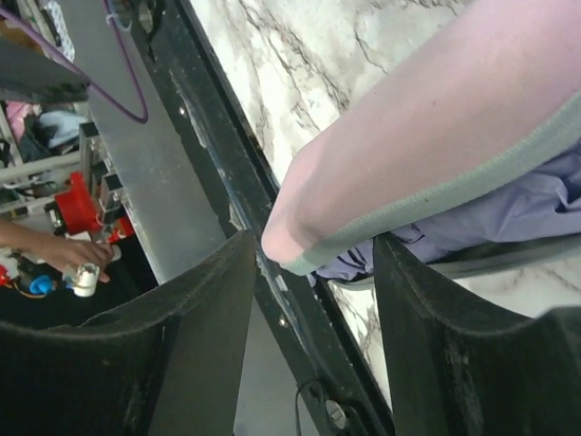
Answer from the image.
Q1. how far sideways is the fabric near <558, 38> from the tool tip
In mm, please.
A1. right by 55 mm

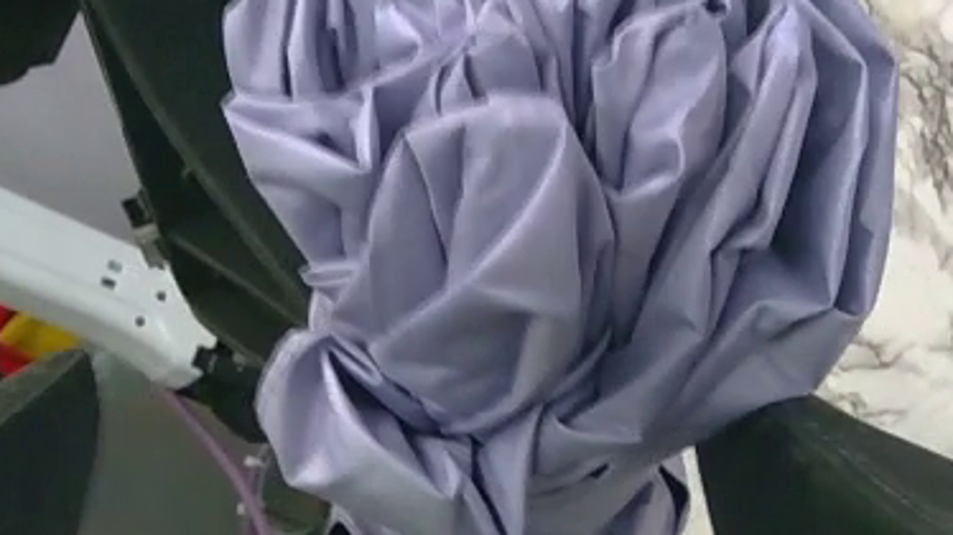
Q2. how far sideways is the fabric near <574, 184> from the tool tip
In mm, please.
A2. right by 19 mm

